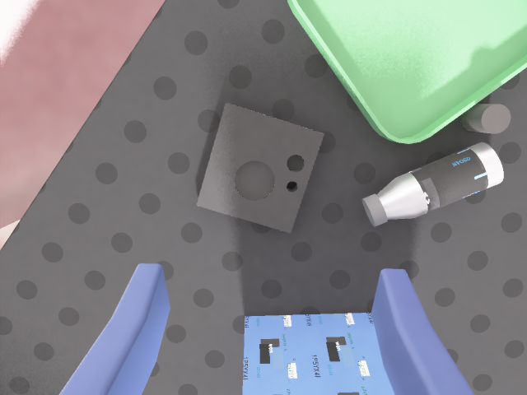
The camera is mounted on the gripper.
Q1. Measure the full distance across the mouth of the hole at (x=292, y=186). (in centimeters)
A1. 1.1

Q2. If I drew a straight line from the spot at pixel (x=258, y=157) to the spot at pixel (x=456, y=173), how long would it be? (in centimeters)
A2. 18.5

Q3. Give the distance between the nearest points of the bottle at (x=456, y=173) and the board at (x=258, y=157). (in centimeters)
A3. 5.6

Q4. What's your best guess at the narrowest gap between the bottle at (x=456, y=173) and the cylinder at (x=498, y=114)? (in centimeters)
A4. 0.9

